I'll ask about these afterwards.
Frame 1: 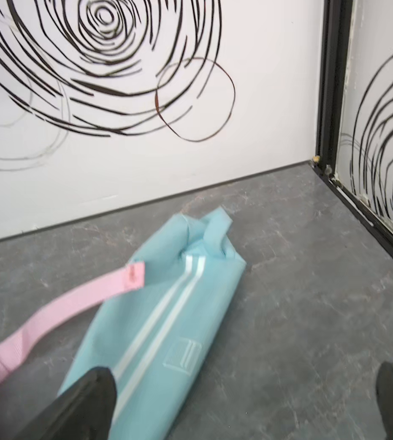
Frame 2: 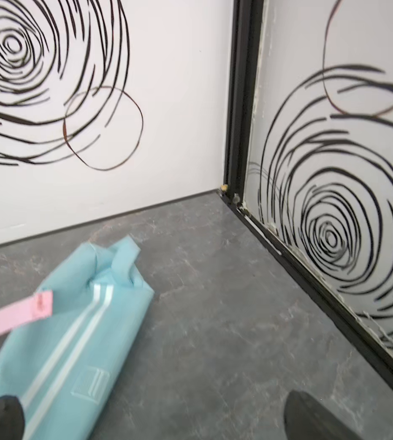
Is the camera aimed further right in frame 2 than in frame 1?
yes

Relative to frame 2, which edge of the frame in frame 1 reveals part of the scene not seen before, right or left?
left

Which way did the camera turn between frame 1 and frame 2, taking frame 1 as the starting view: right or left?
right

